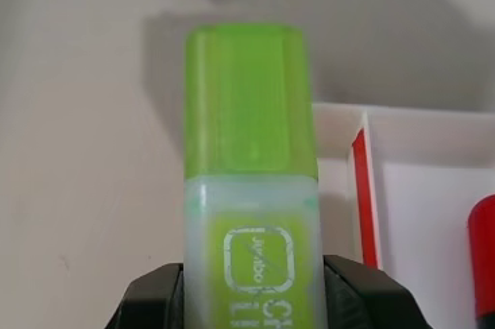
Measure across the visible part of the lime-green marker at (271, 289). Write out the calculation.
Actual span ≈ 2.3 cm
Endpoints: (185, 289), (324, 289)
Span in the image = 324 - 185 = 139 px
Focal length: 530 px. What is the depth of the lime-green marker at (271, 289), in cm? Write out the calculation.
Distance = focal length × actual span / span in the image = 530 × 2.3 / 139 = 8.8 cm
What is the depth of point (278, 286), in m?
0.087
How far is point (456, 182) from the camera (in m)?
0.159
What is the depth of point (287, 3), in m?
0.185
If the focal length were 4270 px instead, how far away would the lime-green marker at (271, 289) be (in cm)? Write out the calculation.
Distance = focal length × actual span / span in the image = 4270 × 2.3 / 139 = 70.7 cm
